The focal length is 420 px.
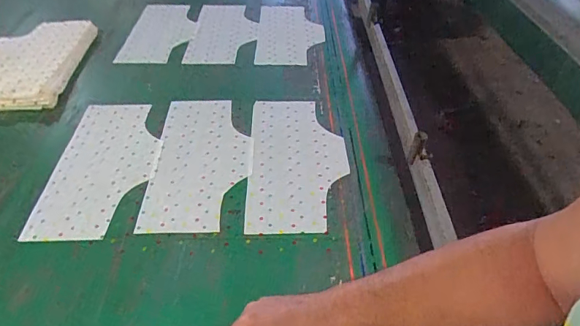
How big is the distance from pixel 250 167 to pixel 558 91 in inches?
43.14

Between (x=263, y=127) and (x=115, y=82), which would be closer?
(x=263, y=127)

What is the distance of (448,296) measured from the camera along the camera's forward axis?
1.333ft

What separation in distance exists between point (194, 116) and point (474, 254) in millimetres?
565

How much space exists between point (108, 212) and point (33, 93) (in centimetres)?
36.4

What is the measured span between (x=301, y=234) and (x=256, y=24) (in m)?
0.681

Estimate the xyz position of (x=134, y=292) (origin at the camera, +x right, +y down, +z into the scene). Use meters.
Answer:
(-0.202, 0.168, 0.542)

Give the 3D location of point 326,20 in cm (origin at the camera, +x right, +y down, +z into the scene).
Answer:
(9.9, -38.3, 111.4)

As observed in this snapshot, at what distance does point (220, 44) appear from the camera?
1.023 m

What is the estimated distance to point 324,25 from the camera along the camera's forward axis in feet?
3.583

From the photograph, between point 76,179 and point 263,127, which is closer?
point 76,179

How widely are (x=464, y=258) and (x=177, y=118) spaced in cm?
57.9

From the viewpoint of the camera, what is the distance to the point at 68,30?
1.004 metres

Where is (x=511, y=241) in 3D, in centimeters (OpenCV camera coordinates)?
(21.9, 7.8, 41.1)

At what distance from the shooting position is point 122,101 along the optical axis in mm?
862

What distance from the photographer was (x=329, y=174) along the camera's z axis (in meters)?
0.685

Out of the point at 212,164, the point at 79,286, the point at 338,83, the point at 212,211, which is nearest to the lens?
the point at 79,286

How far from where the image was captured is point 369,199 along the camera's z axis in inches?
26.13

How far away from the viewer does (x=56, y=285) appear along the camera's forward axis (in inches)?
21.58

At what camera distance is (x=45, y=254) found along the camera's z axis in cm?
58.3

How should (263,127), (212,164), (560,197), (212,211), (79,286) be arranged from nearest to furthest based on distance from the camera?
(79,286), (212,211), (212,164), (263,127), (560,197)

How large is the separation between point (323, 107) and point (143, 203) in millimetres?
387

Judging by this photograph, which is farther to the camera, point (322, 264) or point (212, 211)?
point (212, 211)
